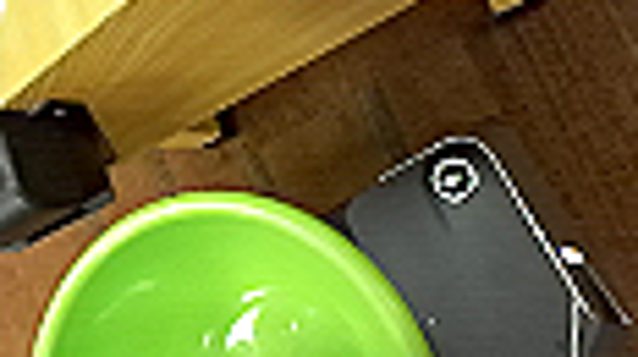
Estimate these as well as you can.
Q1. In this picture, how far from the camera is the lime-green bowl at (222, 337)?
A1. 17.6 centimetres

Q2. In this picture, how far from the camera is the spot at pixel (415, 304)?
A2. 66.8 centimetres

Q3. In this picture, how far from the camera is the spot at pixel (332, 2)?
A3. 24.2 centimetres

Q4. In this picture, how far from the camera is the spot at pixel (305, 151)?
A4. 108.7 centimetres

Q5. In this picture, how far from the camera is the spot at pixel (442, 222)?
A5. 64.4 centimetres

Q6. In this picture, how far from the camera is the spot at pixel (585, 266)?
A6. 63.1 centimetres

